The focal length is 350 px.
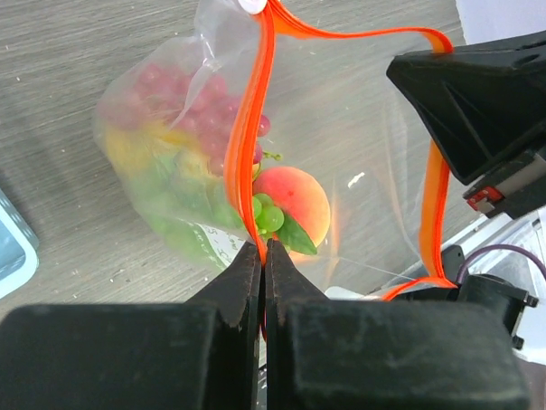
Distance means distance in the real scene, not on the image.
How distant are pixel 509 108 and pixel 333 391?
0.167 meters

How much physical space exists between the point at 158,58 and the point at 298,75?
0.548 ft

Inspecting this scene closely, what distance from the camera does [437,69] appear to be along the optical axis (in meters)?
0.175

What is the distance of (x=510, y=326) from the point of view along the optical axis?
37.4 centimetres

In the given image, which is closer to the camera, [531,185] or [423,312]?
[423,312]

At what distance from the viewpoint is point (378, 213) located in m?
0.489

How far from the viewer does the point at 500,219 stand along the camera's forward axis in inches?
23.58

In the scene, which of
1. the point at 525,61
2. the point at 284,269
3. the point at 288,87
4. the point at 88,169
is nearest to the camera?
the point at 284,269

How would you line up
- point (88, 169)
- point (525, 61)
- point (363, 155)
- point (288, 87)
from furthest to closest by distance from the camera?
point (363, 155) > point (288, 87) > point (88, 169) > point (525, 61)

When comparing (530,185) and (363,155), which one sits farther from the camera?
(363,155)

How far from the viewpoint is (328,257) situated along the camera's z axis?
0.457 meters

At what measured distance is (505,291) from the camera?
0.388 m

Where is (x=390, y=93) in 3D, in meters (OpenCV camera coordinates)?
(0.162, -0.154, 0.490)

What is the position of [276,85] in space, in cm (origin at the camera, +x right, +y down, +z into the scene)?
(0.4, -14.2, 42.1)

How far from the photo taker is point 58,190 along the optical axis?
32.2 cm

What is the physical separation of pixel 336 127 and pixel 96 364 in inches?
17.82

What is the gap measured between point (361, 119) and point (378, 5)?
15.5 cm

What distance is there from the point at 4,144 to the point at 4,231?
0.076m

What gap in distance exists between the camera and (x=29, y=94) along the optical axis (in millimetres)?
310

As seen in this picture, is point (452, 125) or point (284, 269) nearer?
point (284, 269)

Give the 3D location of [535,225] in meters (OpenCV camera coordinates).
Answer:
(0.475, 0.038, 0.641)

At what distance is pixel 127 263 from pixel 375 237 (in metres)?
0.316

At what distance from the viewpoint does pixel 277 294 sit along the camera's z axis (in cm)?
8.6
